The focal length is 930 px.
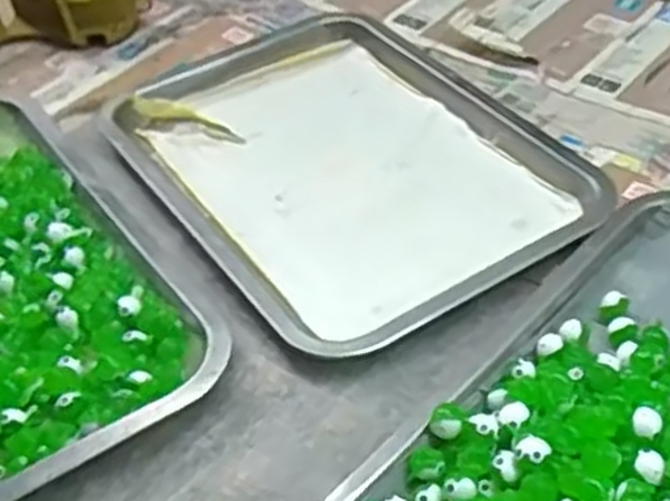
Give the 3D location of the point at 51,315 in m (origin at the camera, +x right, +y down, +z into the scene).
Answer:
(-0.147, 0.036, 0.512)

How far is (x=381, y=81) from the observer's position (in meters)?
0.659

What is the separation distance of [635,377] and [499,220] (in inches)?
6.09

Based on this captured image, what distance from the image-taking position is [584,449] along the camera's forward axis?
14.65 inches

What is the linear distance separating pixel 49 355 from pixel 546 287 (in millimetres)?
257

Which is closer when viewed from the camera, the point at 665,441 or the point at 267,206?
the point at 665,441

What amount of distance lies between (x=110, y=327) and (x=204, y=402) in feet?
0.252

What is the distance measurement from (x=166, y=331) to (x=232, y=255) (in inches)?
2.19

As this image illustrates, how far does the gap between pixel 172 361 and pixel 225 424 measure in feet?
0.149

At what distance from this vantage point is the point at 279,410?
45.8 centimetres

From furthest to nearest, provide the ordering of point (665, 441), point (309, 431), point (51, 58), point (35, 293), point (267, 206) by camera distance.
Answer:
point (51, 58), point (267, 206), point (35, 293), point (309, 431), point (665, 441)

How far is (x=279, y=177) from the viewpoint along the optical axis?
1.985ft

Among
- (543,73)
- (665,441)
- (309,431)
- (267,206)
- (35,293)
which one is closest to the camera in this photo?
(665,441)

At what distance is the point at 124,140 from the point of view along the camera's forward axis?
0.620 metres

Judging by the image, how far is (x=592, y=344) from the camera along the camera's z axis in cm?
44.8

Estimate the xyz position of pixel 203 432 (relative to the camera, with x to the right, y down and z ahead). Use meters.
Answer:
(-0.063, 0.088, 0.455)

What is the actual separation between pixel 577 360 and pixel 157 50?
1.449ft

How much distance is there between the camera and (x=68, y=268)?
0.540 meters

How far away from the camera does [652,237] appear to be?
507mm

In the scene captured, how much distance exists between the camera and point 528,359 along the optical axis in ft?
1.455

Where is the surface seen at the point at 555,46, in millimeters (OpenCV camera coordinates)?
(159, -146, 670)

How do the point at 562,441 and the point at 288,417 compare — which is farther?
the point at 288,417

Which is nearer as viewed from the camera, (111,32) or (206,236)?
(206,236)
